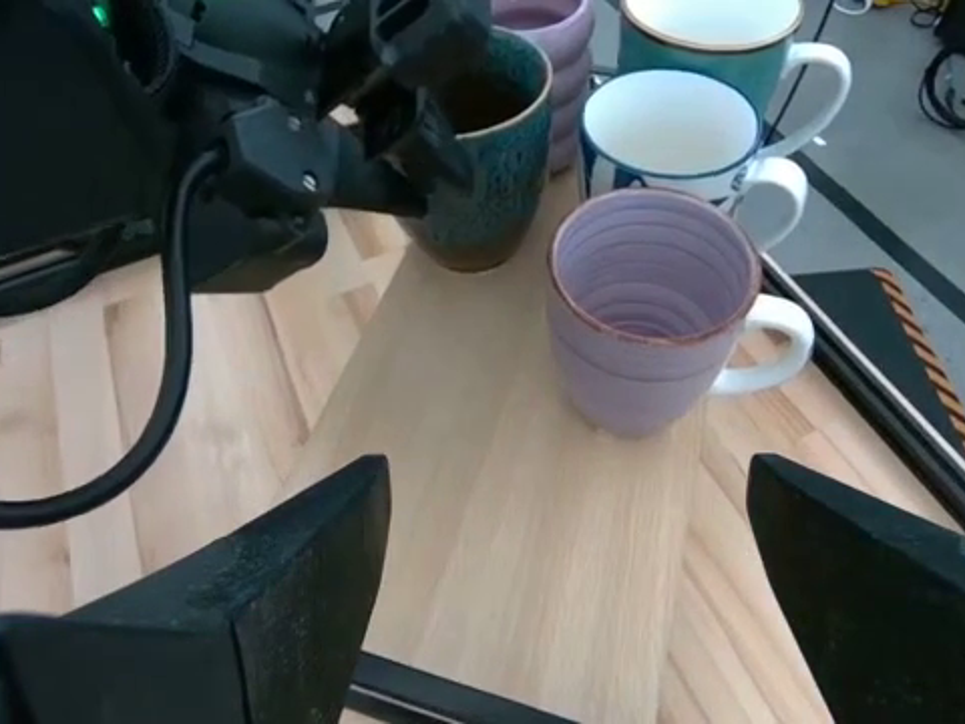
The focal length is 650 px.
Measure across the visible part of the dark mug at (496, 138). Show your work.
Real span ≈ 12.9 cm
Endpoints: (457, 271), (526, 41)
Span in the image = √((526 - 457)² + (271 - 41)²) = 240 px
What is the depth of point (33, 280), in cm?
59.2
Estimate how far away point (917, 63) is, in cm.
225.3
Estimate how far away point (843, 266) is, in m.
1.739
